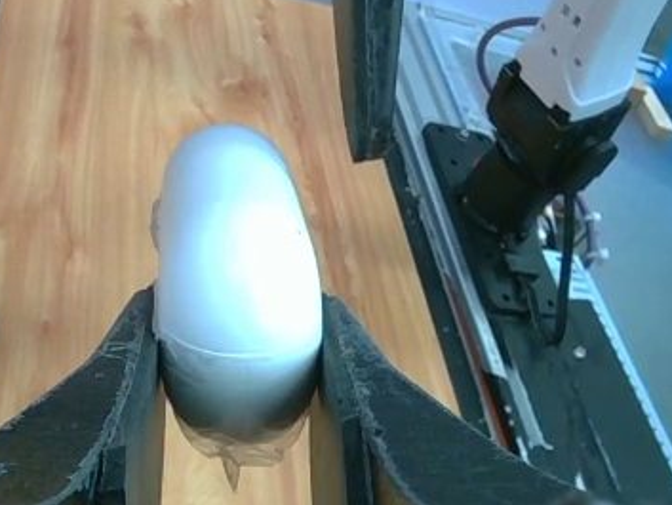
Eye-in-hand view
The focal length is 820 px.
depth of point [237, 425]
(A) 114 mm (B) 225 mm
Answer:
(A)
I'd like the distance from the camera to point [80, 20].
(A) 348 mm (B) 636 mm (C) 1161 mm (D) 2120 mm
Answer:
(B)
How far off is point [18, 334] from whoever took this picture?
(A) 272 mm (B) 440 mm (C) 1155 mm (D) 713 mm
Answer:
(B)
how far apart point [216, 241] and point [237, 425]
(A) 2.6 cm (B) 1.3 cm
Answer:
(A)
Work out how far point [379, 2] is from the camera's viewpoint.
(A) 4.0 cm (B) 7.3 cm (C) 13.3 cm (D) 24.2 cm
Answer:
(C)
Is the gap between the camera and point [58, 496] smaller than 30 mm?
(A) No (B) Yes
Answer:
(A)
